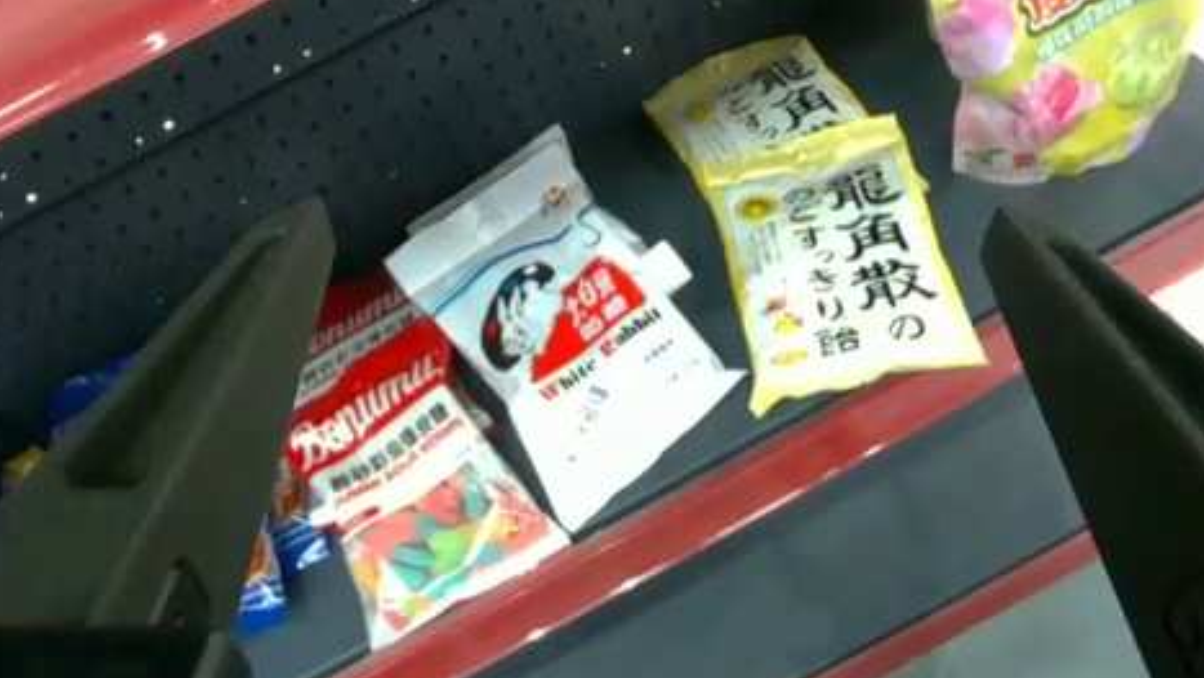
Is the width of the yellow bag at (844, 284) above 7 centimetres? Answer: yes
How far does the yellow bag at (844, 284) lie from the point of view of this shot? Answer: 51.1 centimetres
